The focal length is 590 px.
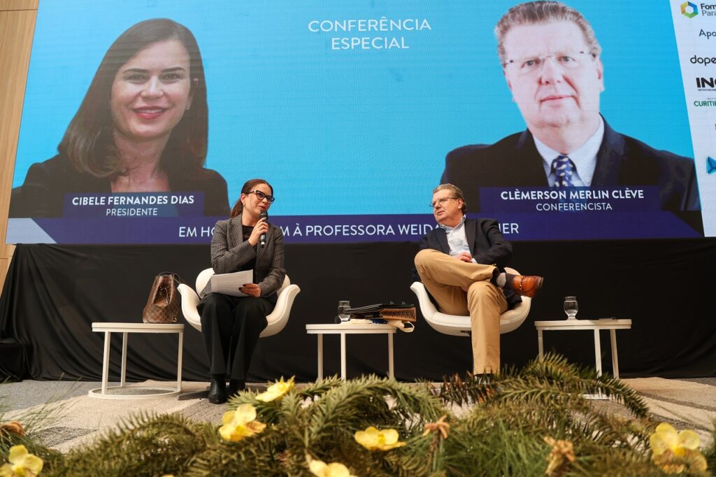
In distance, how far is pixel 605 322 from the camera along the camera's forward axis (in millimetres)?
3205

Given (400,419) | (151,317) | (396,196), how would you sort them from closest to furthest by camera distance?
(400,419)
(151,317)
(396,196)

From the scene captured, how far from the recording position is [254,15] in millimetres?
4770

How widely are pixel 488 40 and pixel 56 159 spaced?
3.50m

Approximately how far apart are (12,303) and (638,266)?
442 centimetres

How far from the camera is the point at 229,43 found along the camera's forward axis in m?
4.72

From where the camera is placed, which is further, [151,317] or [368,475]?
[151,317]

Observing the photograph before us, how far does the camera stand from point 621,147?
4445 mm

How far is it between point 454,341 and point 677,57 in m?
2.87

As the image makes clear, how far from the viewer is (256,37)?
473 centimetres

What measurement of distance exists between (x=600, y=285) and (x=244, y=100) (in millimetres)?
2974

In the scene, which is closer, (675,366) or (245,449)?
(245,449)

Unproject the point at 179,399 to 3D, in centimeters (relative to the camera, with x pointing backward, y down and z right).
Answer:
(-319, 87, -97)

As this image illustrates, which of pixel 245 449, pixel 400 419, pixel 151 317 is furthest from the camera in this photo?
pixel 151 317

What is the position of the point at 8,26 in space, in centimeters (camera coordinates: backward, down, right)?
(-502, -180, -297)

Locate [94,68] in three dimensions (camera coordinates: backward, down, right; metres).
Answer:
(-4.75, -1.37, -2.12)

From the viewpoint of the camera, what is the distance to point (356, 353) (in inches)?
161

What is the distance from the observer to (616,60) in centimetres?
458

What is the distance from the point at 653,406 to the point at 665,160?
264 centimetres

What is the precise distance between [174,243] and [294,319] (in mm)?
1091

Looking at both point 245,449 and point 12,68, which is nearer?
point 245,449

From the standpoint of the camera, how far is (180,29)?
4750 millimetres

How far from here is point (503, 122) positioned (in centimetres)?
449
